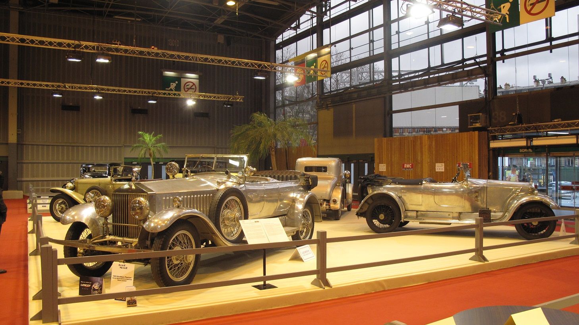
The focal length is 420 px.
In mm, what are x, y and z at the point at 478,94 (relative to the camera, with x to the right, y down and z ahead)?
(6410, -2300, 14375)

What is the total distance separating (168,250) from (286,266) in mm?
2195

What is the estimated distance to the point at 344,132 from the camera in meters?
20.0

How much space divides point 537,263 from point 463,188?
2.18 m

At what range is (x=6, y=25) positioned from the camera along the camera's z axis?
21938 mm

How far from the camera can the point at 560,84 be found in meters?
12.2

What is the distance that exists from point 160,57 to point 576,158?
14738mm

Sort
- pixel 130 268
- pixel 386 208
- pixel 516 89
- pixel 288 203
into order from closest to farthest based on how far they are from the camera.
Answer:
1. pixel 130 268
2. pixel 288 203
3. pixel 386 208
4. pixel 516 89

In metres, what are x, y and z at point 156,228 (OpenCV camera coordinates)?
(-1.48, 0.73, 4.70)

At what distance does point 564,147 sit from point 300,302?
10.7 m

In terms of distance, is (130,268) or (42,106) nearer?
(130,268)

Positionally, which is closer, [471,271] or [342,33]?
[471,271]

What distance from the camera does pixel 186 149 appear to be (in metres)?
26.4

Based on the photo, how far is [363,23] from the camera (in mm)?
19391

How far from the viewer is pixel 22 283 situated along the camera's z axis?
5648 mm

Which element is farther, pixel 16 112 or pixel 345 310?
pixel 16 112

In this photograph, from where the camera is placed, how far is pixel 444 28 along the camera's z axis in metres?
14.3

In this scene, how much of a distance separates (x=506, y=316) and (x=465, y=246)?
22.1 feet

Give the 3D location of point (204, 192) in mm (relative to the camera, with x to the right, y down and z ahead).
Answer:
(-1190, 422, 5930)

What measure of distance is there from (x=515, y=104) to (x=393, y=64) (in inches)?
229

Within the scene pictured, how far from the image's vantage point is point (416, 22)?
16688 mm

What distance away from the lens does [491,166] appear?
13.5 m

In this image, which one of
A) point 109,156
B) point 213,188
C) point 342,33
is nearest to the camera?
point 213,188
